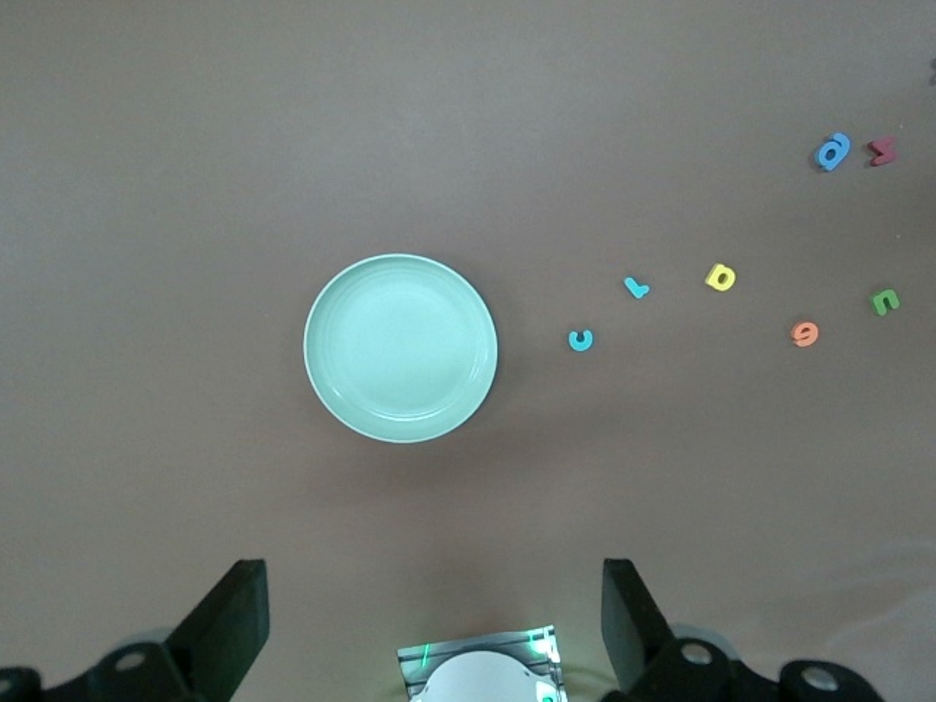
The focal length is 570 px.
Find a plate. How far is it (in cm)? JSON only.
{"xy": [401, 337], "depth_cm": 59.7}
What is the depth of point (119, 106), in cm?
54.6
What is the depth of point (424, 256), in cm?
58.3
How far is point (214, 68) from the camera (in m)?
0.54
